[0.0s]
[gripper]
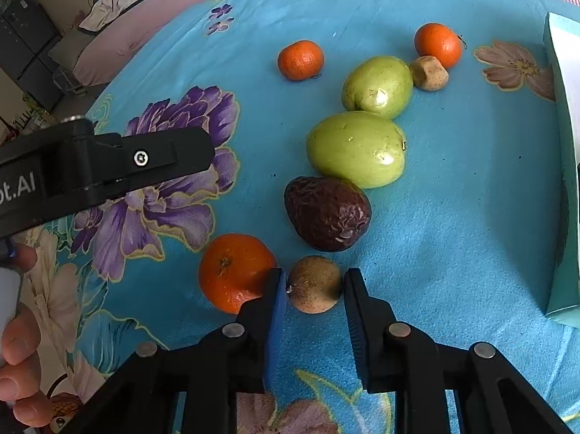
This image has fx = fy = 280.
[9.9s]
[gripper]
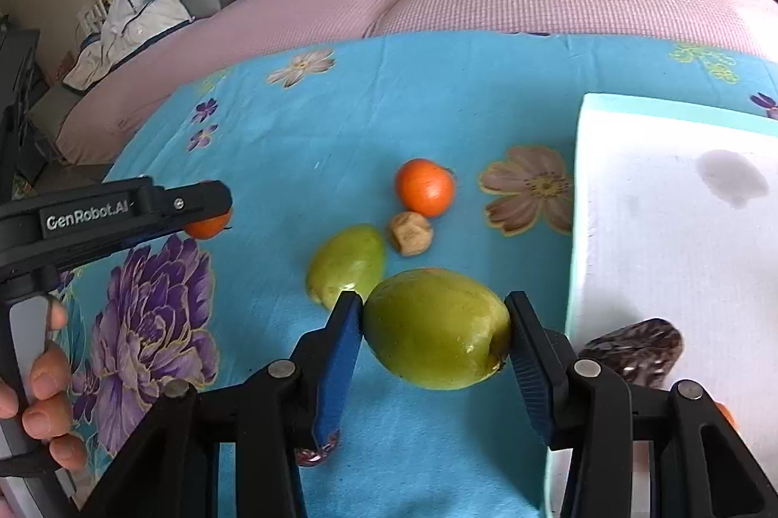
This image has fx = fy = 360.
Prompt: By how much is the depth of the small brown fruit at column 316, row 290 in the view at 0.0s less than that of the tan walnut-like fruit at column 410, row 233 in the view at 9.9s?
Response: 7.6 centimetres

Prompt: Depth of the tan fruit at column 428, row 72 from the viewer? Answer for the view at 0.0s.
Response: 15.3 centimetres

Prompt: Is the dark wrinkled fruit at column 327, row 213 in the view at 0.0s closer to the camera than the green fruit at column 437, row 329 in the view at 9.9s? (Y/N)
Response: N

